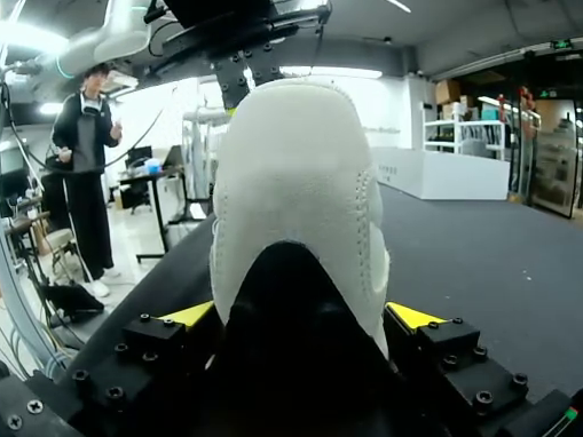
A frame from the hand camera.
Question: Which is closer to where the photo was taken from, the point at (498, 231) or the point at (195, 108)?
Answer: The point at (498, 231).

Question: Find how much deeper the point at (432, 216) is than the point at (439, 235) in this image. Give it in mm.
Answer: 73 millimetres.

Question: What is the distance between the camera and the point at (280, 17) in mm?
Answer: 136 millimetres.

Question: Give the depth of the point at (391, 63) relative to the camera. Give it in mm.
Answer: 3957 millimetres.

